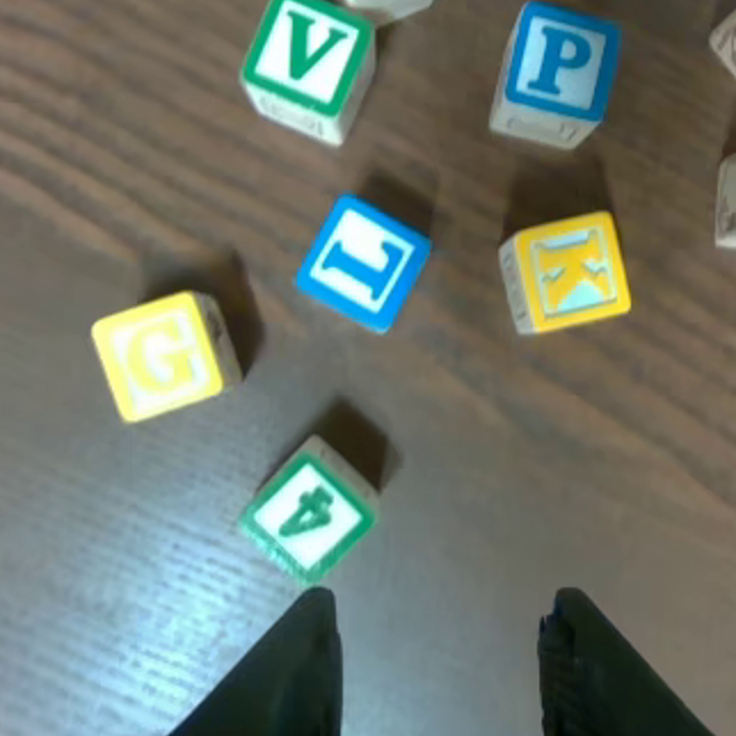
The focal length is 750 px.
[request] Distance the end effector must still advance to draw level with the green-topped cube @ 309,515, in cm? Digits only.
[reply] 10.3
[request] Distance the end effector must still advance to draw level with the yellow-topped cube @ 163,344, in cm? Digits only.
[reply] 12.0
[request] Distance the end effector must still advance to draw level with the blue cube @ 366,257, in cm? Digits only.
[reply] 13.4
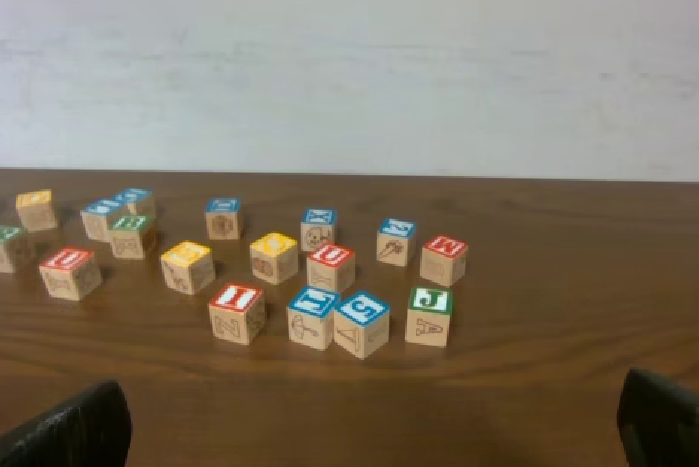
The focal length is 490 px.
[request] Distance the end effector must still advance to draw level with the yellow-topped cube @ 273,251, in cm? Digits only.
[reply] 28.9
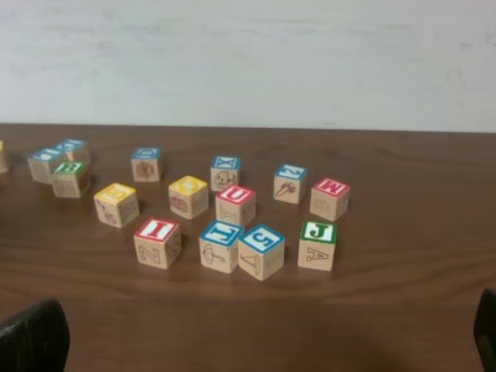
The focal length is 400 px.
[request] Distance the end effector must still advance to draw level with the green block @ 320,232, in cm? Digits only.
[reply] 22.6
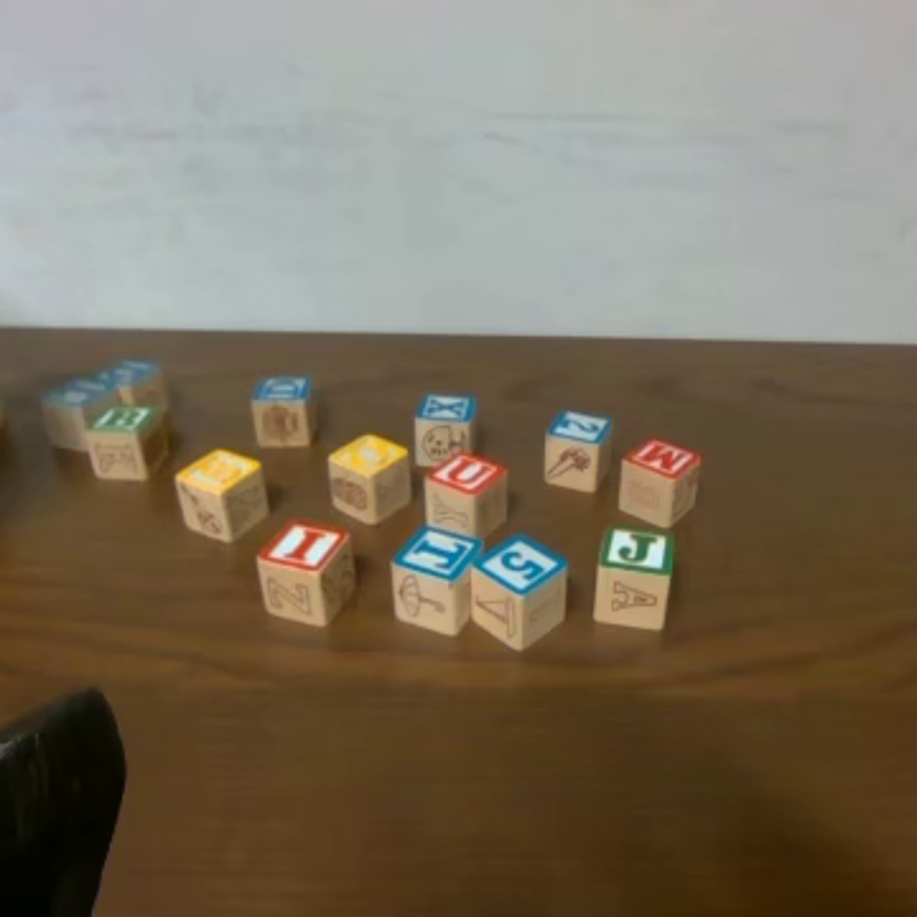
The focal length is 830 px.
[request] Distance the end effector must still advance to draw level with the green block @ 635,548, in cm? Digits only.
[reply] 22.8
